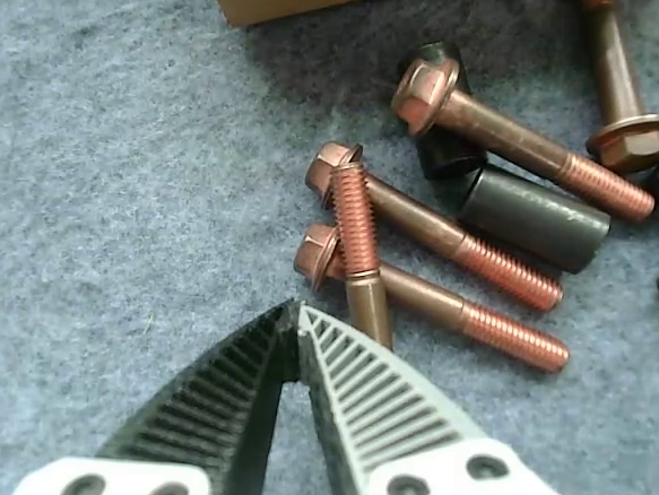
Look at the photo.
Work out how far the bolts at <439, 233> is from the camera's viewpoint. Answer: 14 cm
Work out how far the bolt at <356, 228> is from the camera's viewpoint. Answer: 13 cm
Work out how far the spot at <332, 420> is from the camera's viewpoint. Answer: 9 cm
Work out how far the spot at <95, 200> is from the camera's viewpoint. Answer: 16 cm
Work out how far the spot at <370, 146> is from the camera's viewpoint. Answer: 15 cm
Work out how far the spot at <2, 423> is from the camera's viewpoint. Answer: 15 cm
